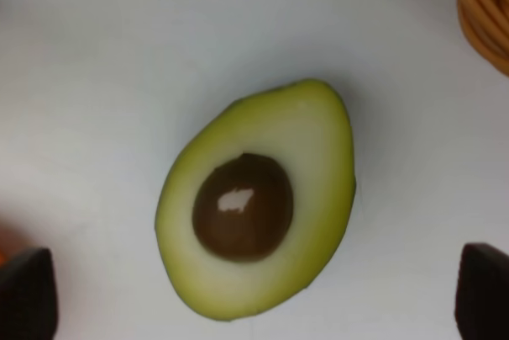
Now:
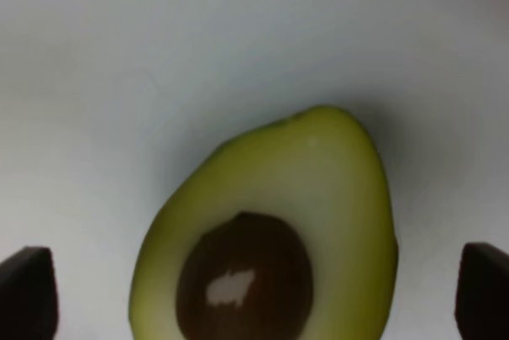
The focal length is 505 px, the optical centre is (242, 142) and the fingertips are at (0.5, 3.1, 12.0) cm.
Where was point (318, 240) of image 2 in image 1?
[299, 175]
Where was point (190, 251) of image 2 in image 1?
[205, 179]
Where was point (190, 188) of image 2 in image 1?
[207, 134]
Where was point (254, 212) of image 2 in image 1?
[254, 153]
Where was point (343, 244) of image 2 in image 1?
[316, 179]
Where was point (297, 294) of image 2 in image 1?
[282, 209]
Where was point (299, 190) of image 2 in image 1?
[288, 139]
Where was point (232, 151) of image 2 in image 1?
[241, 107]
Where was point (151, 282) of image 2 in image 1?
[174, 201]
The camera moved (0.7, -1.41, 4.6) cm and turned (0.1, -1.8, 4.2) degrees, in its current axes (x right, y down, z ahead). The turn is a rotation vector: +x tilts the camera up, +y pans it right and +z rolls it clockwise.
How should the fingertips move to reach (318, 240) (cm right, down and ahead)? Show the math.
In image 1: (299, 175)
Lens distortion: small
Corrected for the turn = (299, 175) rotated by (-0.1, 1.8, -4.2) degrees = (317, 171)
Disparity in y = 171 − 240 = -69 px
Pixels from centre = 171 − 142 = 29 px
Depth = (focal length × move down − pixels from centre × move ahead) ÷ disparity = (505 × (-1.41) − 29 × 4.6) ÷ (-69) = (-712.05 − 133.4) ÷ (-69) = -845.45 ÷ (-69) = 12.3 cm
Right of the camera = (x − centre x) × depth ÷ focal length = (318 − 242) × 12.3 ÷ 505 = 1.9 cm
Down from the camera = (y − centre y) × depth ÷ focal length = (240 − 142) × 12.3 ÷ 505 = 2.4 cm
Offset = (right, down, depth) − fingertips = (1.9, 2.4, 12.3) − (0.5, 3.1, 12.0) = (1.4, -0.7, 0.3) cm
Would the fingertips close on that exact spot? yes
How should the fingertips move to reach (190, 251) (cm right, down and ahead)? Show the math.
In image 1: (205, 179)
Lens distortion: small
Corrected for the turn = (205, 179) rotated by (-0.1, 1.8, -4.2) degrees = (224, 182)
Disparity in y = 182 − 251 = -69 px
Pixels from centre = 182 − 142 = 40 px
Depth = (focal length × move down − pixels from centre × move ahead) ÷ disparity = (505 × (-1.41) − 40 × 4.6) ÷ (-69) = (-712.05 − 184) ÷ (-69) = -896.05 ÷ (-69) = 13.0 cm
Right of the camera = (x − centre x) × depth ÷ focal length = (190 − 242) × 13.0 ÷ 505 = -1.3 cm
Down from the camera = (y − centre y) × depth ÷ focal length = (251 − 142) × 13.0 ÷ 505 = 2.8 cm
Offset = (right, down, depth) − fingertips = (-1.3, 2.8, 13.0) − (0.5, 3.1, 12.0) = (-1.8, -0.3, 1.0) cm
Would the fingertips close on that exact spot? maybe
